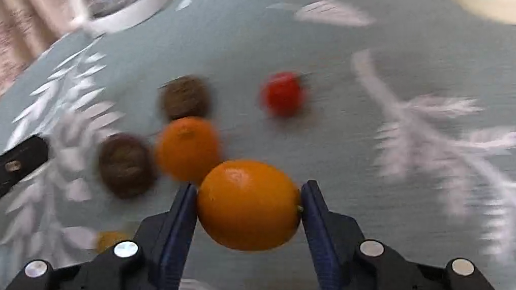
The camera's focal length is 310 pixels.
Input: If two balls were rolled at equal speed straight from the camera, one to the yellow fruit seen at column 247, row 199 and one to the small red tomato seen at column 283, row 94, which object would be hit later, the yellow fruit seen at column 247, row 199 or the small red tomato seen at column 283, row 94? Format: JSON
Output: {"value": "the small red tomato"}
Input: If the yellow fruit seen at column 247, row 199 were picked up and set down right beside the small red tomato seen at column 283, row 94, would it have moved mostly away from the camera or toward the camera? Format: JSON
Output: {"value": "away from the camera"}
